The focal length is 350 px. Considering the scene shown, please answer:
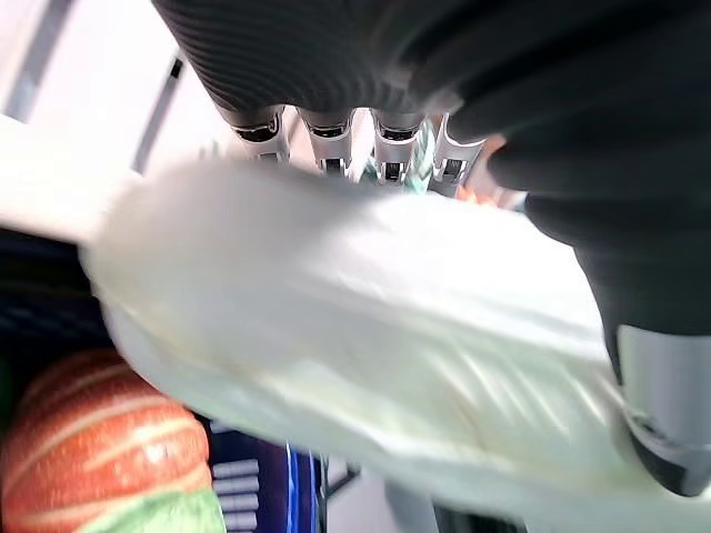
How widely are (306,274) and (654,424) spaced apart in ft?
0.35

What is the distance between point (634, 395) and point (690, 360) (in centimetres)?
1.6

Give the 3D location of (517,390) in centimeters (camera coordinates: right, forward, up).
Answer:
(4.9, 11.2, -3.3)

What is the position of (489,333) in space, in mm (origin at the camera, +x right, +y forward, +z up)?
(42, 116, -15)

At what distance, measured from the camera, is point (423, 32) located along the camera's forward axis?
4.5cm

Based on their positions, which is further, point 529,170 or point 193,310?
point 193,310

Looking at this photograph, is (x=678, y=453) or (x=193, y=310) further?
(x=193, y=310)

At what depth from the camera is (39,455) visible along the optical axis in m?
0.25

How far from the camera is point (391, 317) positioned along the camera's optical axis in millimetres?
125

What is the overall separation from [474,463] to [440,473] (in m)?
0.01

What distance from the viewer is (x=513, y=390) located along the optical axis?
0.11 meters

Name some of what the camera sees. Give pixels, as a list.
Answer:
- reddish striped fruit (99, 444)

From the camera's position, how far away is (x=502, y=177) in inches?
2.78

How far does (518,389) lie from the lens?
0.11 m

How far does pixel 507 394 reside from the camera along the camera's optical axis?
112mm

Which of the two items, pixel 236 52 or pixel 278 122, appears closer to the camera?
pixel 236 52

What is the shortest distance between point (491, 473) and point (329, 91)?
0.11 metres

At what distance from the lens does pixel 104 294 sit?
0.13 metres
